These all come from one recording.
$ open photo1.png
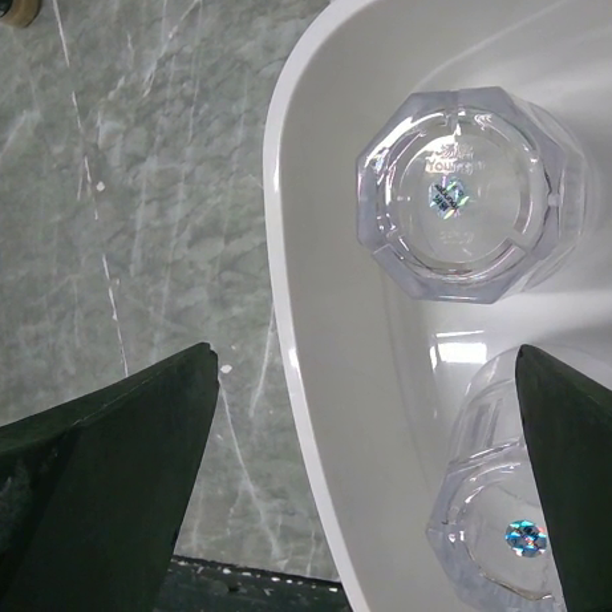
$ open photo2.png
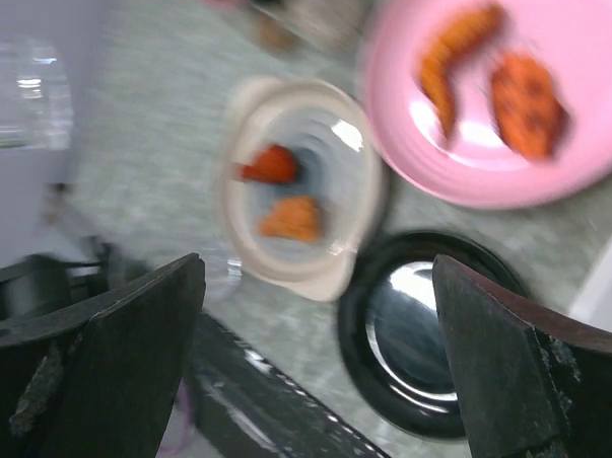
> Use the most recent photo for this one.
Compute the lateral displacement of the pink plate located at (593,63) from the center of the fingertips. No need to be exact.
Probably 17 cm right.
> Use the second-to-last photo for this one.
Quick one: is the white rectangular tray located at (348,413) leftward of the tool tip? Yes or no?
Yes.
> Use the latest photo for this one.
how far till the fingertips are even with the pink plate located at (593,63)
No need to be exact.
About 15 cm.
